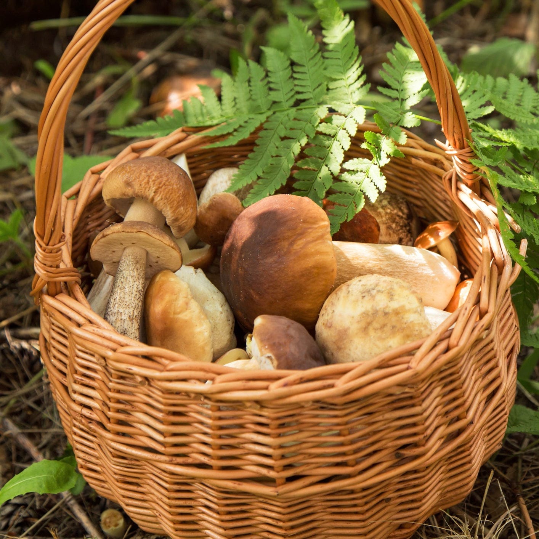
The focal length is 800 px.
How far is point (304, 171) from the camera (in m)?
0.56
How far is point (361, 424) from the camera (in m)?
0.43
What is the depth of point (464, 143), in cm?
50.7
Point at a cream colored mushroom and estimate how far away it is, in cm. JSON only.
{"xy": [369, 319], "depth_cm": 46.7}
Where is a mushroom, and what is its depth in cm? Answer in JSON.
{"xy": [311, 262], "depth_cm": 48.8}
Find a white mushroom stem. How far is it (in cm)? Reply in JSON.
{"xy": [401, 267], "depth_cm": 54.2}
